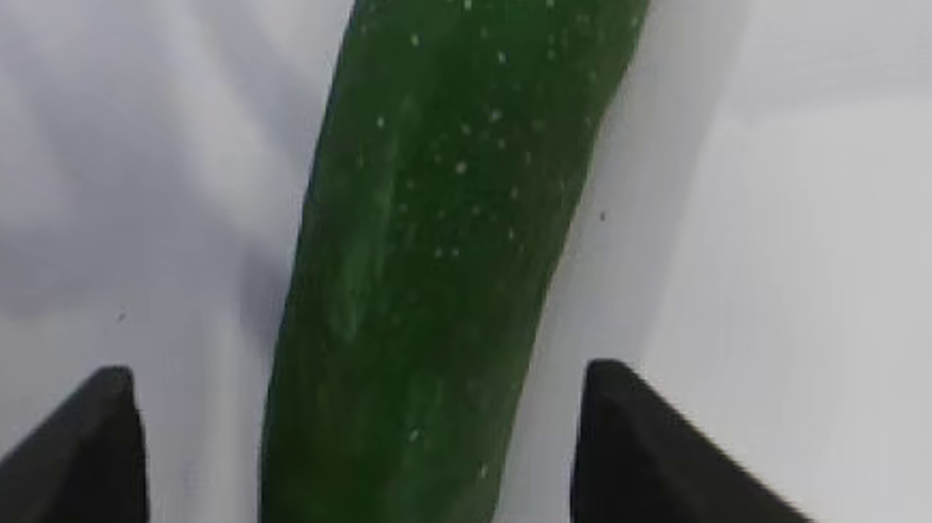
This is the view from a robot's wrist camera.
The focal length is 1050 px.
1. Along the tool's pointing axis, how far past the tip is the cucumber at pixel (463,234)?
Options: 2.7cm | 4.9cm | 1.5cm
4.9cm
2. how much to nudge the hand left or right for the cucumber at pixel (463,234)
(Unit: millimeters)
Right by 19mm
